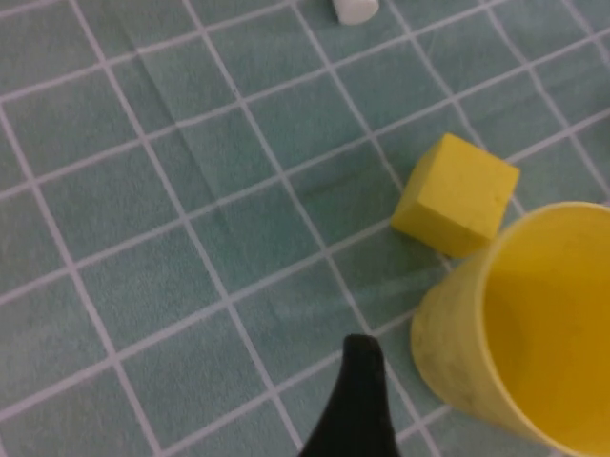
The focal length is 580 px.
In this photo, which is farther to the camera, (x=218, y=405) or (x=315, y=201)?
(x=315, y=201)

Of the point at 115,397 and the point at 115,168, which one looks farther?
the point at 115,168

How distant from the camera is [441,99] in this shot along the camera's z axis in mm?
288

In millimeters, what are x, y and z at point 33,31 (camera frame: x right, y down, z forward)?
(-121, -90, 259)

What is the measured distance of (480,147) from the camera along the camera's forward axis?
0.930ft

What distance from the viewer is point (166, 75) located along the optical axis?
26.4cm

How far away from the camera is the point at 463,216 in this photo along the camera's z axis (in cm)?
22.9

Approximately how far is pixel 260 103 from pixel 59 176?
9.3 centimetres

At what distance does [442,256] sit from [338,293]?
0.052 m

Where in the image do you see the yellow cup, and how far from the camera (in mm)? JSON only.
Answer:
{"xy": [518, 327], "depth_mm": 249}

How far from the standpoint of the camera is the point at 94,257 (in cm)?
23.3

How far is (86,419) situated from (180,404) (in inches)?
1.33

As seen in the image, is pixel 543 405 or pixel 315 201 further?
pixel 315 201

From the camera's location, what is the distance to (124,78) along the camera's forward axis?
0.852 ft

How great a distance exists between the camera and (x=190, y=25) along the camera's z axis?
275mm

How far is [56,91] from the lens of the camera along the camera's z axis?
0.252 metres

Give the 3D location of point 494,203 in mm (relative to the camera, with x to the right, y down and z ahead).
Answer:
(75, -13, 234)

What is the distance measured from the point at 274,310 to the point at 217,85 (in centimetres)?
10.8
